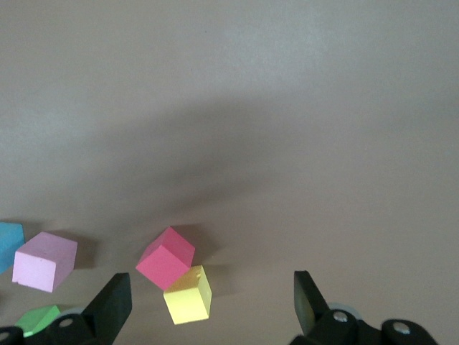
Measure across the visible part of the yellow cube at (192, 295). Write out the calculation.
Actual span ~ 7.7 cm
Edges: (166, 304), (210, 289)
Span in pixels = sqrt((210 - 166)**2 + (304 - 289)**2) = 46 px
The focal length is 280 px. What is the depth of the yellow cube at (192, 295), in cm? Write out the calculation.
Depth = focal length * actual span / span in pixels = 280 * 7.7 / 46 = 46.9 cm
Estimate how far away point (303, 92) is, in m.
0.392
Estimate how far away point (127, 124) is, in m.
0.413
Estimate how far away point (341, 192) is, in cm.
43.6
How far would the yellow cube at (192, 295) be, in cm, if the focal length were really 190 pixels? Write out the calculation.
Depth = focal length * actual span / span in pixels = 190 * 7.7 / 46 = 31.8 cm
